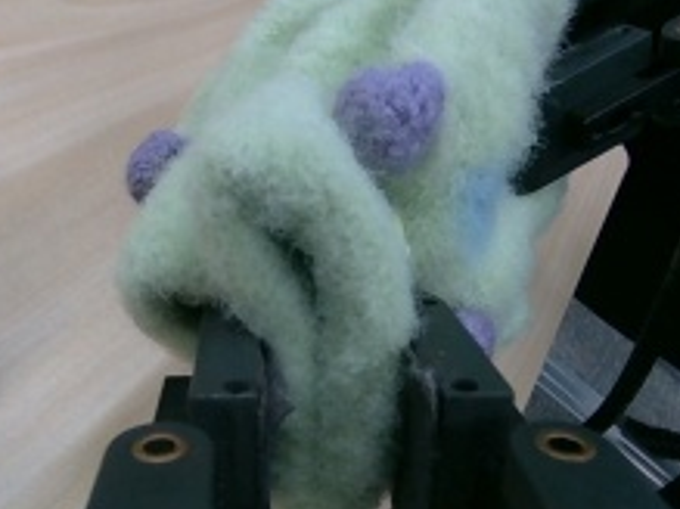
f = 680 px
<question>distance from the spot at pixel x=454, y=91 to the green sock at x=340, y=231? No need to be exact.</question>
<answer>About 40 mm apart.</answer>
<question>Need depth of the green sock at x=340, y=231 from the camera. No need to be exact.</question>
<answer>About 82 mm.</answer>
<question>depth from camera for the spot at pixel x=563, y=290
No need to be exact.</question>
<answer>Roughly 334 mm.</answer>
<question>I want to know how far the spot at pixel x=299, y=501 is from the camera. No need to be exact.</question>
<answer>The camera is 91 mm from the spot at pixel x=299, y=501.</answer>
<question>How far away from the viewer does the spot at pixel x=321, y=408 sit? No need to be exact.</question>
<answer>I'd estimate 88 mm.</answer>
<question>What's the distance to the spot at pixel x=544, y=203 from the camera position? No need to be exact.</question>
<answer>It's 156 mm away.</answer>
